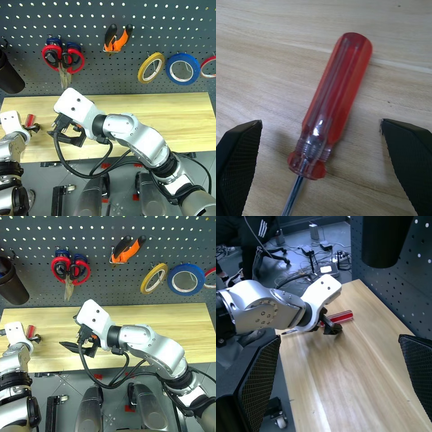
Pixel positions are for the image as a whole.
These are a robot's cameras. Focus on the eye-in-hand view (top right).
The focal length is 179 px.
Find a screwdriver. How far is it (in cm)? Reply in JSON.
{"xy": [337, 99], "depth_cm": 9.9}
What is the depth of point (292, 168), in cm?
9.6
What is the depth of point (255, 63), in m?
0.140
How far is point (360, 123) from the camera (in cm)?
11.0
